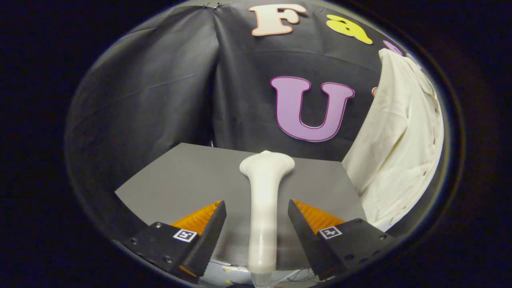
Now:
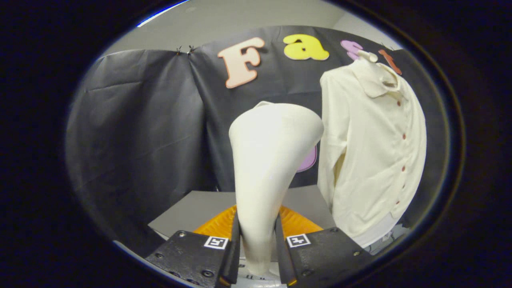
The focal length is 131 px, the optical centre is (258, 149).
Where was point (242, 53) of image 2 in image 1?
[279, 11]
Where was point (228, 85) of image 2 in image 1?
[254, 33]
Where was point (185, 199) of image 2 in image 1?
[169, 152]
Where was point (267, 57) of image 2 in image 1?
[307, 20]
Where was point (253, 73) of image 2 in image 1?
[288, 28]
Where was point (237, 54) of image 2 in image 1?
[272, 11]
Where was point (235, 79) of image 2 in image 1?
[264, 29]
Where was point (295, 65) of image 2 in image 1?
[337, 36]
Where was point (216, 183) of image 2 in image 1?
[213, 136]
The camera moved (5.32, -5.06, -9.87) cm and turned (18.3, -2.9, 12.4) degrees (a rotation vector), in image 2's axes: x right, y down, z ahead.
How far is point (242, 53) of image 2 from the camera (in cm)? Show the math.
Same point in image 1: (279, 11)
Lens distortion: too large to triangulate
Depth ≈ 50.8 cm
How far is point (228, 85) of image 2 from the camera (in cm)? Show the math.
Same point in image 1: (254, 33)
Lens distortion: too large to triangulate
Depth ≈ 58.0 cm
